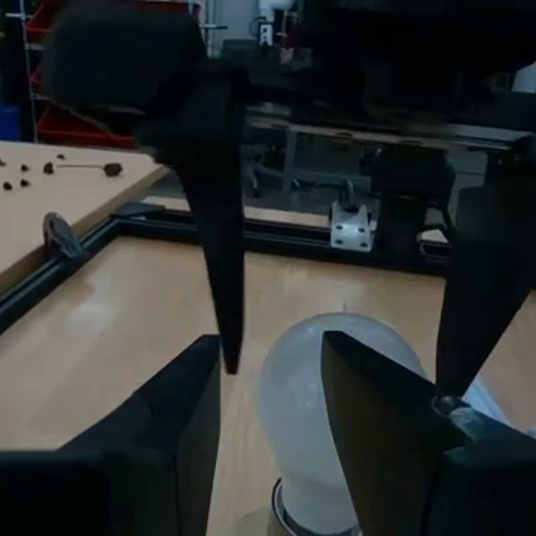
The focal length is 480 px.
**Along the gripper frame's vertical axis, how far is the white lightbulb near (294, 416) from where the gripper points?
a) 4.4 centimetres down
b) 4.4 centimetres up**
a

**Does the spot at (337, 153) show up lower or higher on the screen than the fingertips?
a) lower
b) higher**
b

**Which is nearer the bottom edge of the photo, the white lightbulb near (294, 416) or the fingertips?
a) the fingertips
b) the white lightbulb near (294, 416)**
b

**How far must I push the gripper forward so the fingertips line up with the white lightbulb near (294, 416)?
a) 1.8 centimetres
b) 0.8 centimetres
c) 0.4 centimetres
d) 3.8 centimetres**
d

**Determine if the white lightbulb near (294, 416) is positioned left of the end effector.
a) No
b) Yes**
a

